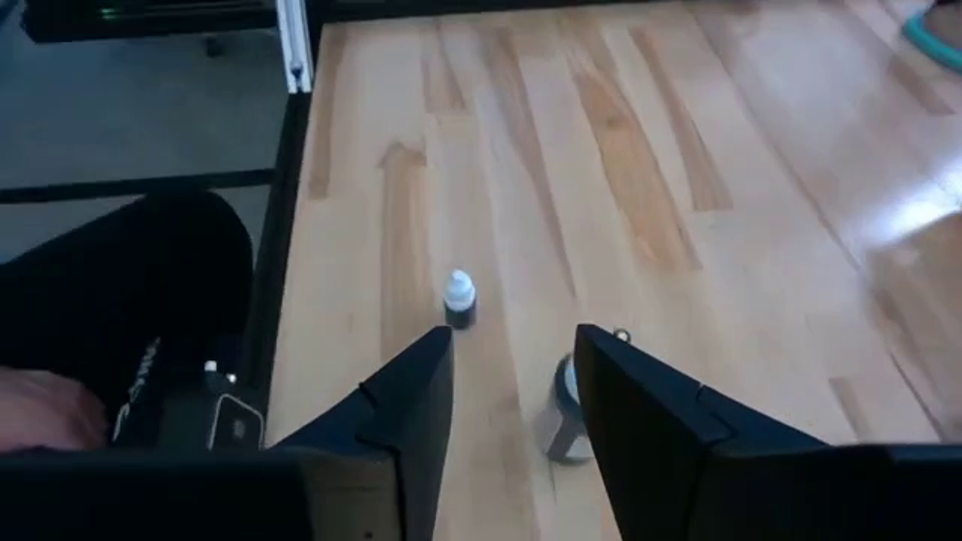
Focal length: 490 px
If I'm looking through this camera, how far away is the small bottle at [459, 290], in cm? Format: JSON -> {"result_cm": 26.6}
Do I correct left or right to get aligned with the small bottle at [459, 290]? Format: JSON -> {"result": "left"}
